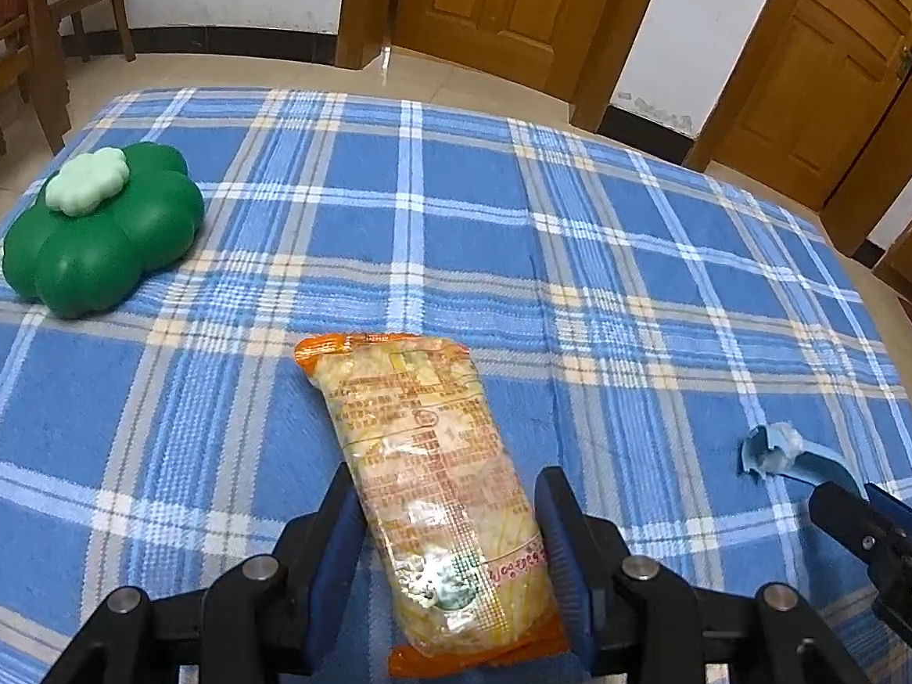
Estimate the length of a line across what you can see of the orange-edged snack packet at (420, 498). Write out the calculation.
True size ≈ 3.7 cm
Opposite edges: (365, 515), (514, 470)
Apparent size = sqrt((514 - 365)^2 + (515 - 470)^2) = 156 px
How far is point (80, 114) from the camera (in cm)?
116.2
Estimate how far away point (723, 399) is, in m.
0.183
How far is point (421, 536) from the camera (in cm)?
10.0
